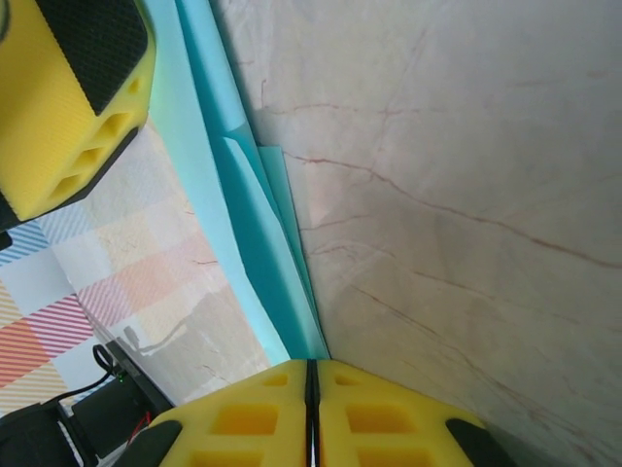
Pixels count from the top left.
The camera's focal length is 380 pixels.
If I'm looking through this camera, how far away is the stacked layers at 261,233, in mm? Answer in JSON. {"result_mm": 81}
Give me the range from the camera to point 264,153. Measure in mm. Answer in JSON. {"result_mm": 73}
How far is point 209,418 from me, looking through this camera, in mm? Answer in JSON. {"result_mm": 64}
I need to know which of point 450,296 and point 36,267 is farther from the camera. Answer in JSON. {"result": "point 36,267"}
